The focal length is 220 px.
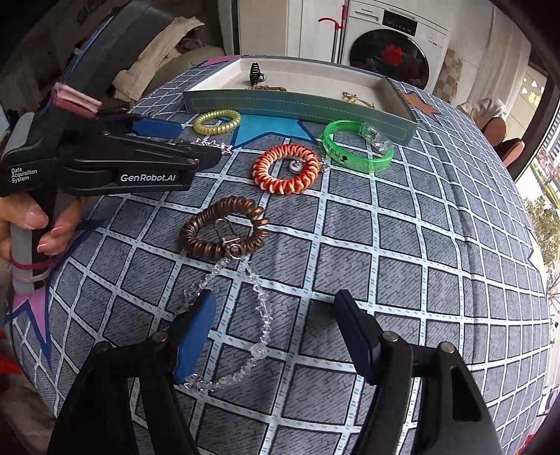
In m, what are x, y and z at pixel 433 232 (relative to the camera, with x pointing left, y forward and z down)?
(-0.140, 0.151, -0.005)

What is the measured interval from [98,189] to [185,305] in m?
0.09

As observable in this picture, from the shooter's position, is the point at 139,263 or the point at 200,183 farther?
the point at 200,183

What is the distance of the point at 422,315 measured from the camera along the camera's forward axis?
11.7 cm

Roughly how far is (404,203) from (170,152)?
0.19m

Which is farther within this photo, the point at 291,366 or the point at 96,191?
the point at 291,366

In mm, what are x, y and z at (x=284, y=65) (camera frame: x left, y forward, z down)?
(-20, 316, -336)

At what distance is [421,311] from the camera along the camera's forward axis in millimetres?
118

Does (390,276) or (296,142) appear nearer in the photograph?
(390,276)

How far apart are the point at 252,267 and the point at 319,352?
0.07 meters

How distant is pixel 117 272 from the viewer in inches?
5.16

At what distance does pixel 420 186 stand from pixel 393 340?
176 millimetres

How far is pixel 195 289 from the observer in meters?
0.13

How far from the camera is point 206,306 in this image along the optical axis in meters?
0.10

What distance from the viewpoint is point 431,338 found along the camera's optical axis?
10.7cm

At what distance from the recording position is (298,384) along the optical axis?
0.10 m

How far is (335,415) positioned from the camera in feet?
0.29

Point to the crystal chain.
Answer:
(258, 350)

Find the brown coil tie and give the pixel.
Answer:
(224, 228)
